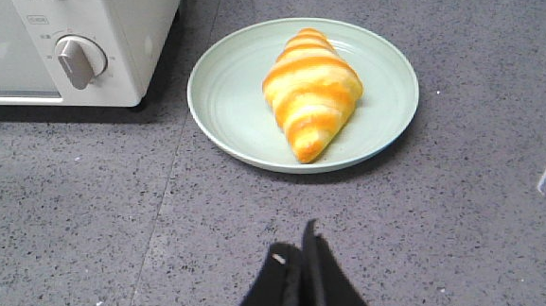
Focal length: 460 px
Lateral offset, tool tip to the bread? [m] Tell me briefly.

For the bread: 0.013 m to the right.

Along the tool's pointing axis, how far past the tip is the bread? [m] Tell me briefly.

Something like 0.262 m.

